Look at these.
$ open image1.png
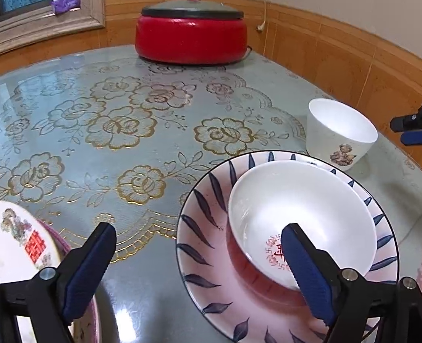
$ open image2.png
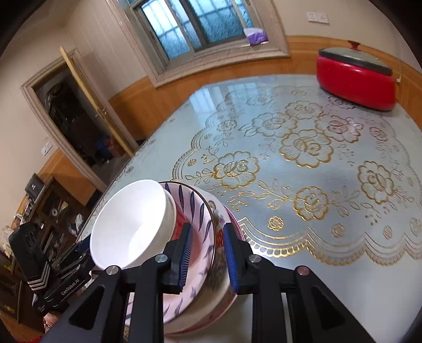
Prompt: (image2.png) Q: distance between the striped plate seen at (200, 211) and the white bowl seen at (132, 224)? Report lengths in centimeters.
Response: About 7.6cm

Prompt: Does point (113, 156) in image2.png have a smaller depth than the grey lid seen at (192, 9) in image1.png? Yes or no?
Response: No

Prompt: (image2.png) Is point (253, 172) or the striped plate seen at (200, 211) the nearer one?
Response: The striped plate seen at (200, 211)

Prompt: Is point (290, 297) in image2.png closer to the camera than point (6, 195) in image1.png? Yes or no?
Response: Yes

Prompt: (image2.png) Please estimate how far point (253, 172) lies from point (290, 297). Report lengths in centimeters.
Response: About 20.1cm

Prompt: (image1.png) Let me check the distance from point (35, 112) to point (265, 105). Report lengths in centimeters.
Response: About 42.5cm

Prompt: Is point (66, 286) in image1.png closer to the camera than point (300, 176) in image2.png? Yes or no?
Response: Yes

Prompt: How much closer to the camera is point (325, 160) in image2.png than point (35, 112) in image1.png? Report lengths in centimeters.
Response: 12.5cm

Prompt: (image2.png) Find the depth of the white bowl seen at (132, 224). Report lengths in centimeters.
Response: About 15.5cm

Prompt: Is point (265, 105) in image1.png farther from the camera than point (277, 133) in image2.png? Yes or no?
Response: Yes

